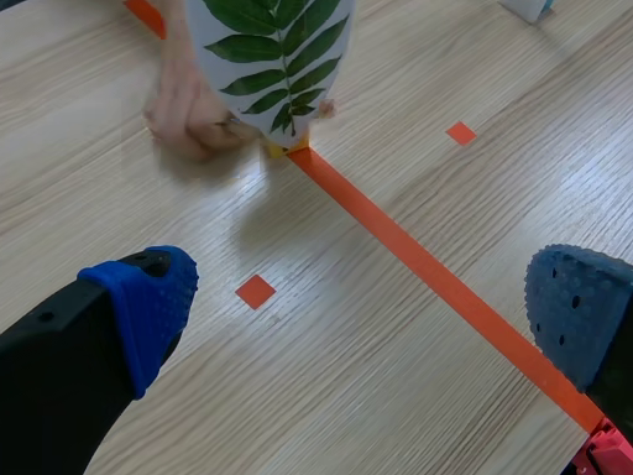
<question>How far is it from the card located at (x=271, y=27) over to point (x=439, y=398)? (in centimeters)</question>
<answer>24.3</answer>
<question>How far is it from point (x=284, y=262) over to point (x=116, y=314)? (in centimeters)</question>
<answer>25.2</answer>
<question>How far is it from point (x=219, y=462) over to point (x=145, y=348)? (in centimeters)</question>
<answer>21.2</answer>
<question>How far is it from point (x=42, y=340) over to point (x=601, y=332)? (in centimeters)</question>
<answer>9.9</answer>
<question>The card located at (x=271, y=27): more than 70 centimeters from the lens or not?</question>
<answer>nope</answer>
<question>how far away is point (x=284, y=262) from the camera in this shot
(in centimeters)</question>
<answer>34.4</answer>
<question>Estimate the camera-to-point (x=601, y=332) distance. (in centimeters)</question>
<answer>9.1</answer>
